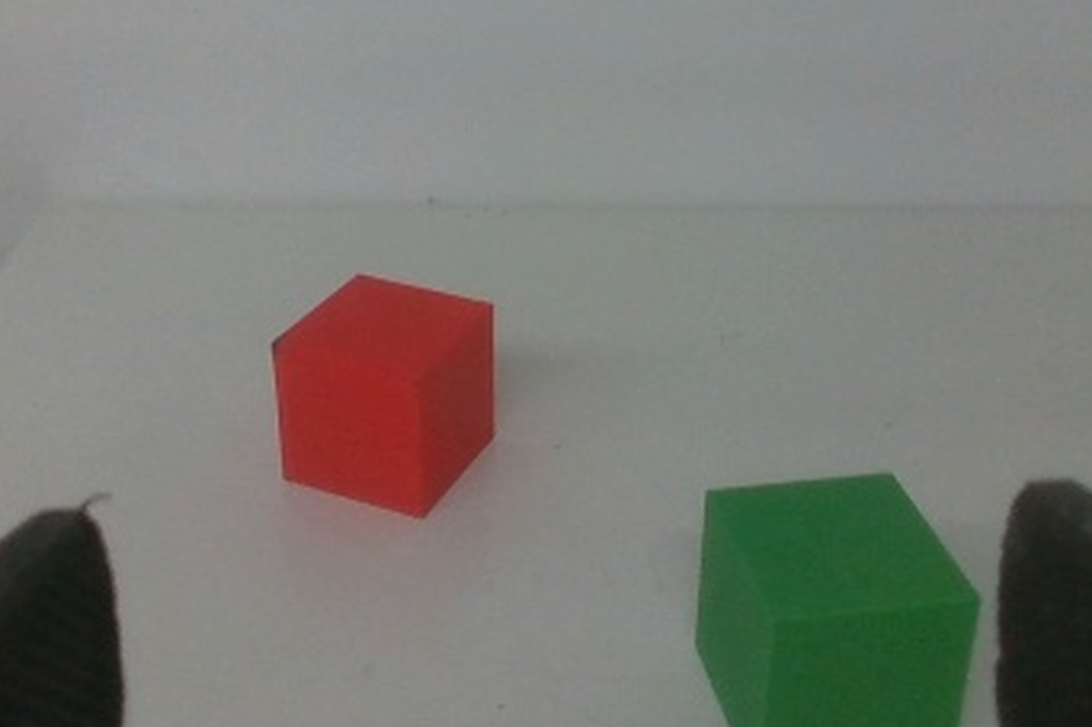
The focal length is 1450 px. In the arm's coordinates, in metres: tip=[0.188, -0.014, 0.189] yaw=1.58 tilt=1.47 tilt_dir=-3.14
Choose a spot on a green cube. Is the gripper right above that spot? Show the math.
Green cube: at (840, 600)
Going straight down, the gripper lands: below the image
Error right in the image ~ 0.081 m
Error up in the image ~ 0.173 m
Image right, in the arm's axes = (cos(yaw), sin(yaw)) = (cos(1.58), sin(1.58)) = (-0.009, 1.000)
Image up, in the arm's axes = (-sin(yaw), cos(yaw)) = (-1.000, -0.009)
Move = error right * image right + error up * image up = 0.081 * (-0.009, 1.000) + 0.173 * (-1.000, -0.009) = (-0.174, 0.079) m
New position = tip + move = (0.188, -0.014) + (-0.174, 0.079) = (0.014, 0.065) m
Length of the move = sqrt((-0.174)**2 + 0.079**2) = 0.191 m
Lined up (within 0.02 m)? 0.191 >= 0.02, so no
